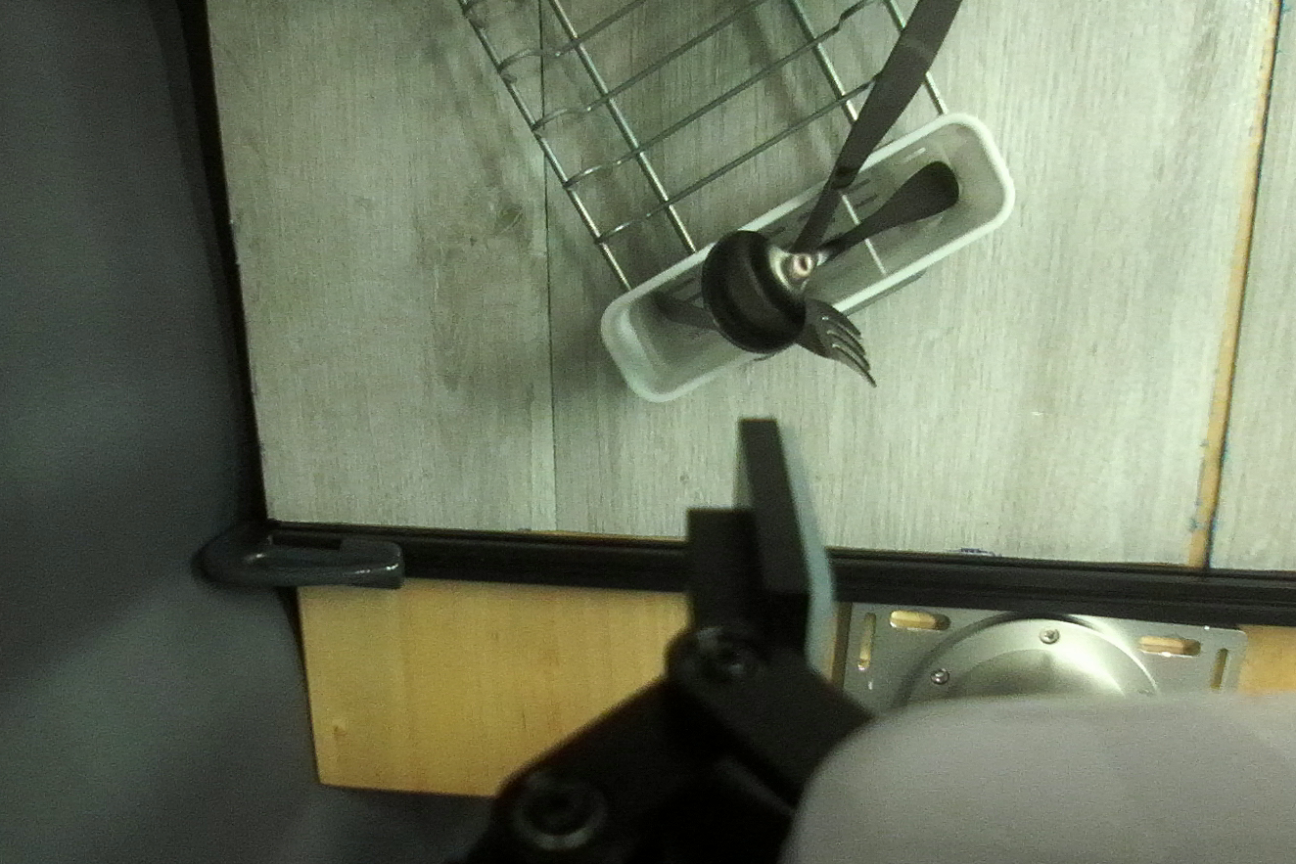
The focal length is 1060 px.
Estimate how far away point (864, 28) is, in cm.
45.2
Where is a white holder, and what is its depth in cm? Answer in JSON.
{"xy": [648, 357], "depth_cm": 42.6}
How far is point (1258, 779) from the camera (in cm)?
7.4
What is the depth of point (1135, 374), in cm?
48.1
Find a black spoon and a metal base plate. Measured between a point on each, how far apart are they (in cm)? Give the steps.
Black spoon: at (752, 293), depth: about 34.7 cm
Metal base plate: at (890, 655), depth: about 53.3 cm
Difference in the image plane: about 17.4 cm
Depth difference = 53.3 - 34.7 = 18.6 cm
Straight-line distance = sqrt(difference in the image plane^2 + depth difference^2) = sqrt(17.4^2 + 18.6^2) = 25.5 cm
